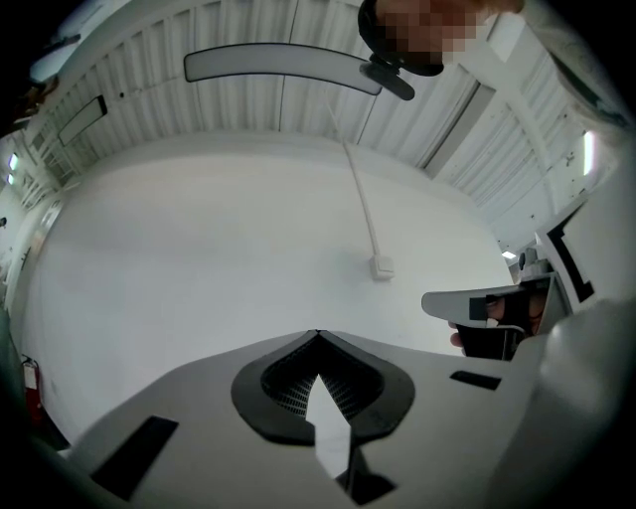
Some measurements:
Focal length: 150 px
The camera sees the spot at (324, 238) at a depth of 59.9cm.
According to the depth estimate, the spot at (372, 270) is 56.3cm from the camera.
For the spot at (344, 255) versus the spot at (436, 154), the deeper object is the spot at (436, 154).
